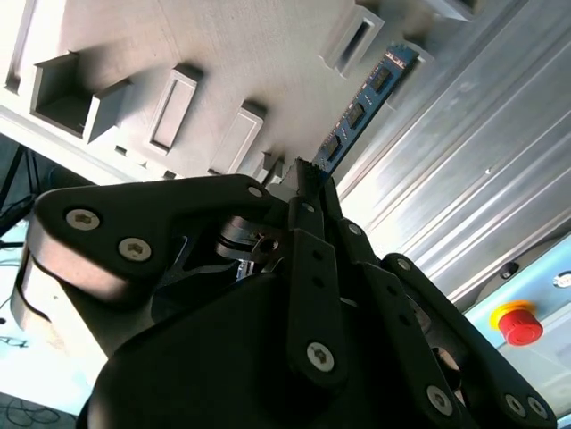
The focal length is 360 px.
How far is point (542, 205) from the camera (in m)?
0.28
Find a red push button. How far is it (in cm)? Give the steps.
Position in the image: (520, 328)
Opposite edges: (511, 311), (529, 343)
Size in pixels = √((529 - 511)² + (343 - 311)²) = 37 px
Physical size ≈ 2.7 cm
Distance = focal length × physical size / size in pixels = 360 × 2.7 / 37 = 26.3 cm
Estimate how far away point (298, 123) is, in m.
0.24
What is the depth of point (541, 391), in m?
0.36
